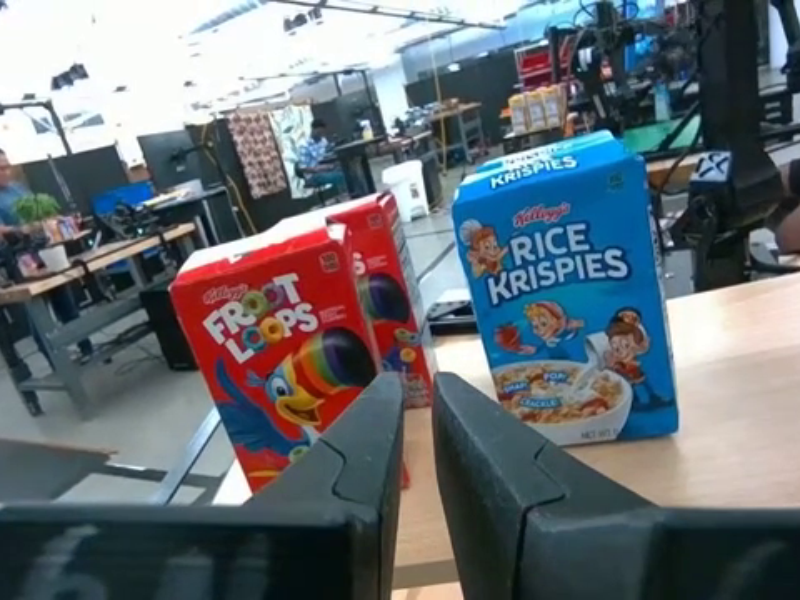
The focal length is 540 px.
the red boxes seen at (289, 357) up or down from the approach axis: Down.
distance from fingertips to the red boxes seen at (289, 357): 12.3cm.
